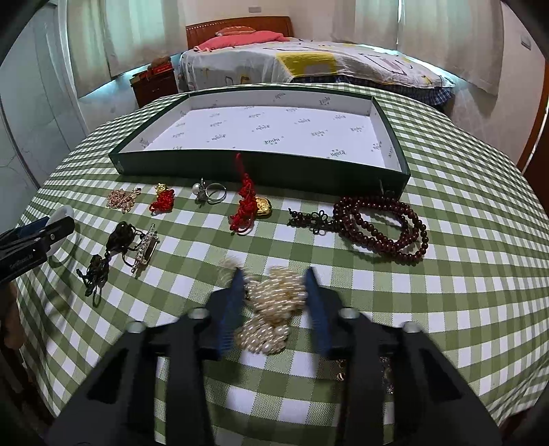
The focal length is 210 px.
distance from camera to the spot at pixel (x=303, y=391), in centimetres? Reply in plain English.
The spot at pixel (x=303, y=391) appears at a camera distance of 8.4 cm.
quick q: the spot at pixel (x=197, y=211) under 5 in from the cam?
No.
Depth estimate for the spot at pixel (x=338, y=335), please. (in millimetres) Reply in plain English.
From the lens, the spot at pixel (x=338, y=335) is about 65 mm away.
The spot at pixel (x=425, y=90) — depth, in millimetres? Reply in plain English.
In camera coordinates, the spot at pixel (x=425, y=90) has a depth of 809 mm.
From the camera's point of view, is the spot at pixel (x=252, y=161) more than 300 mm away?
No.
